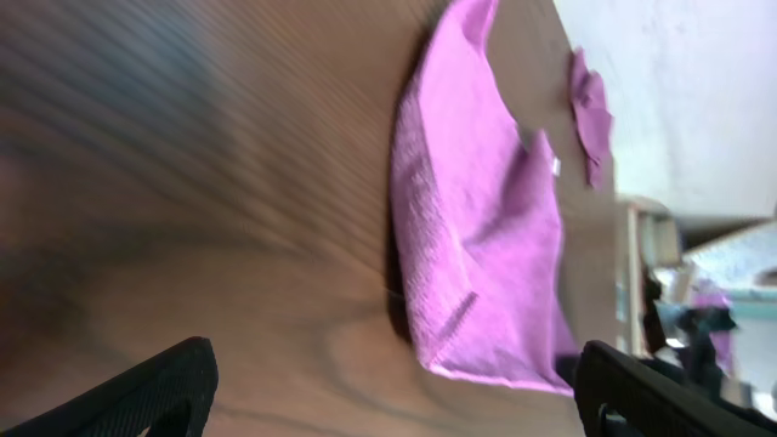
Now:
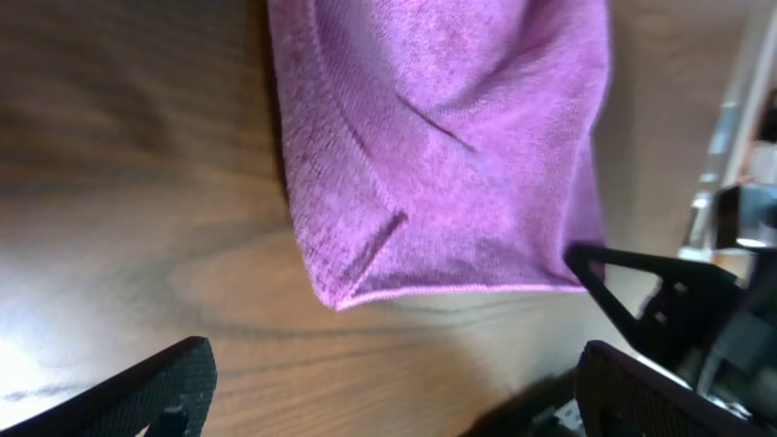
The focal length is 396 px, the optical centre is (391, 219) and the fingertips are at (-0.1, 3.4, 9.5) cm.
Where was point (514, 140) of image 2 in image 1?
[510, 273]
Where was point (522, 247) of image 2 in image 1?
[523, 357]
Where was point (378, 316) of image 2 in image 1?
[431, 406]
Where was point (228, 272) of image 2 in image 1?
[353, 340]
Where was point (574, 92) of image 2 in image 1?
[544, 242]
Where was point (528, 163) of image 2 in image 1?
[521, 291]
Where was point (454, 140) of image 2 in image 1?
[476, 264]
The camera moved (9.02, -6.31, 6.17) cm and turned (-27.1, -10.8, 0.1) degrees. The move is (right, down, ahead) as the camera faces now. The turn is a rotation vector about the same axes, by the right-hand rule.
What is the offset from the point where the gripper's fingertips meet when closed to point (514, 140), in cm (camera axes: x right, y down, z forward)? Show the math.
Same point in image 1: (510, 273)
Lens distortion: small
With the camera's turn undone = (510, 273) rotated by (27.1, 10.8, -0.1) degrees = (608, 76)
Disparity in x = 608 - 514 = 94 px
Pixels from centre = 608 - 391 = 217 px
Depth = (focal length * move right - pixels from centre * move ahead) / disparity = (396 * 9.02 - 217 * 6.17) / 94 = (3571.92 - 1338.89) / 94 = 2233.03 / 94 = 23.8 cm
Right of the camera = (x - centre x) * depth / focal length = (514 - 391) * 23.8 / 396 = 7.4 cm
Down from the camera = (y - centre y) * depth / focal length = (140 - 219) * 23.8 / 396 = -4.7 cm
From the fingertips = (right, down, depth) - fingertips = (7.4, -4.7, 23.8) - (-0.1, 3.4, 9.5) = (7.5, -8.1, 14.3) cm
Is that point where the fingertips would close? no
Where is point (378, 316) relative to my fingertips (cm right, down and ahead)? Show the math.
Same point in image 1: (431, 406)
Lens distortion: small
With the camera's turn undone = (431, 406) rotated by (27.1, 10.8, -0.1) degrees = (502, 209)
Disparity in x = 502 - 378 = 124 px
Pixels from centre = 502 - 391 = 111 px
Depth = (focal length * move right - pixels from centre * move ahead) / disparity = (396 * 9.02 - 111 * 6.17) / 124 = (3571.92 - 684.87) / 124 = 2887.05 / 124 = 23.3 cm
Right of the camera = (x - centre x) * depth / focal length = (378 - 391) * 23.3 / 396 = -0.8 cm
Down from the camera = (y - centre y) * depth / focal length = (316 - 219) * 23.3 / 396 = 5.7 cm
From the fingertips = (right, down, depth) - fingertips = (-0.8, 5.7, 23.3) - (-0.1, 3.4, 9.5) = (-0.7, 2.3, 13.8) cm
Is that point where the fingertips would close? no
